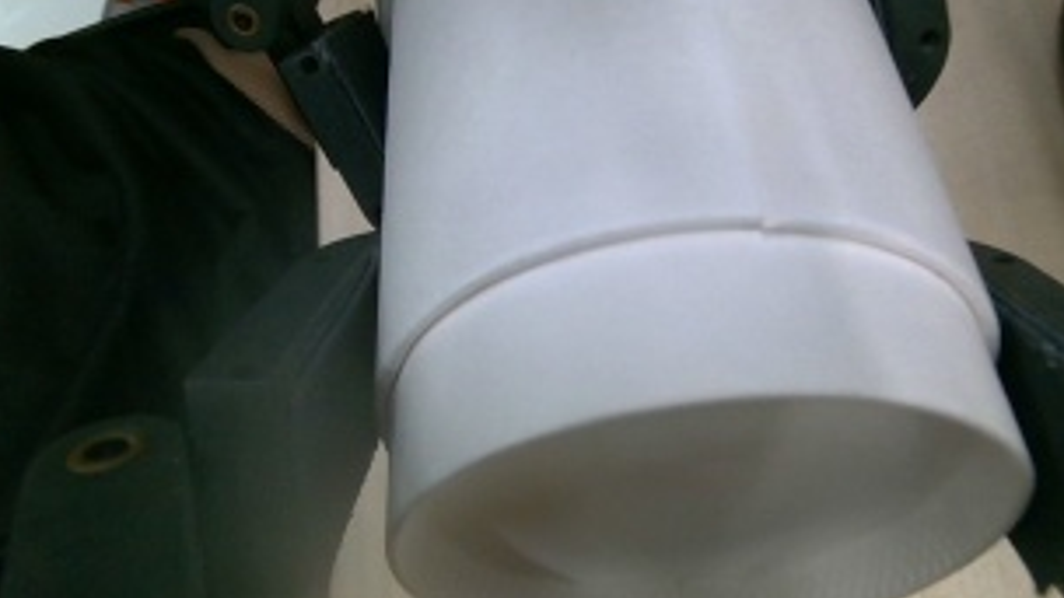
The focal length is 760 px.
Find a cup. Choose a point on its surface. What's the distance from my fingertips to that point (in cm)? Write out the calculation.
Where the fingertips would meet: at (643, 277), depth ~ 11.2 cm
Cup: at (666, 131), depth ~ 6.4 cm
Ahead = object depth - fingertip depth = 6.4 - 11.2 = -4.8 cm
Right of the fingertips ~ -0.2 cm
Down from the fingertips ~ -1.5 cm
Distance = sqrt(ahead**2 + right**2 + down**2) = sqrt((-4.8)**2 + (-0.2)**2 + (-1.5)**2) = 5.0 cm
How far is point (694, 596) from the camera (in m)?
0.08
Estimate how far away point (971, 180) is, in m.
0.18
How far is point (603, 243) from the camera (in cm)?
5.9
